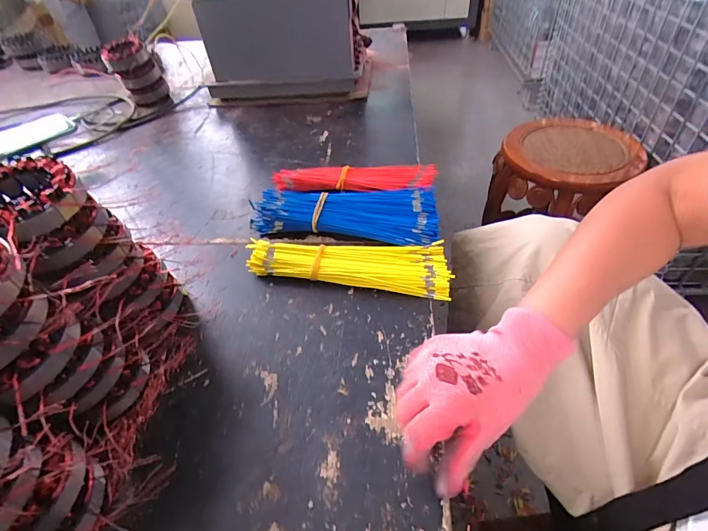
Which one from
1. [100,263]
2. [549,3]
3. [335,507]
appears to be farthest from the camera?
[549,3]

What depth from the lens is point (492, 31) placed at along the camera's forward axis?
2197mm

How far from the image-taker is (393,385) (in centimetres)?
36.2

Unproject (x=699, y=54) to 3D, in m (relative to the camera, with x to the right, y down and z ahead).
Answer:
(0.680, -0.415, 0.755)

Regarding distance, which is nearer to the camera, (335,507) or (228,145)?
(335,507)

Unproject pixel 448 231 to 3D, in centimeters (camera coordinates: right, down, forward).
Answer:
(31.9, -11.4, 130.1)

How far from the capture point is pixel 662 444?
375mm

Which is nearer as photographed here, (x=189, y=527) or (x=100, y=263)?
(x=189, y=527)

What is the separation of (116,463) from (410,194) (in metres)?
0.423

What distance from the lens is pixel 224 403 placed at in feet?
1.211

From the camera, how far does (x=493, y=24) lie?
2.199 m

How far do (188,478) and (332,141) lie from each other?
563 millimetres

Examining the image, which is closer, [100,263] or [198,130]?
[100,263]

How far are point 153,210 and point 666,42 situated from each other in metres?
1.089

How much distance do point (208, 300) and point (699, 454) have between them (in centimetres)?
51.0

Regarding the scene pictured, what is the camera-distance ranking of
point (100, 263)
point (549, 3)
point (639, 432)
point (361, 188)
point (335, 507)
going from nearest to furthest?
1. point (335, 507)
2. point (100, 263)
3. point (639, 432)
4. point (361, 188)
5. point (549, 3)

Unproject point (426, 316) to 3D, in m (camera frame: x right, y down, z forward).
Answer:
(0.078, 0.055, 0.413)

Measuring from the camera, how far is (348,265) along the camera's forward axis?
45.2 centimetres

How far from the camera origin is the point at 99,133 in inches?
31.55

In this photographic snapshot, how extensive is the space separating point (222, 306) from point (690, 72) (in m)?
1.005

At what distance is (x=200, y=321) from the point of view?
437 mm

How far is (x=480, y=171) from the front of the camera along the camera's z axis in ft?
5.176

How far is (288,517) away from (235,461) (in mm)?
67
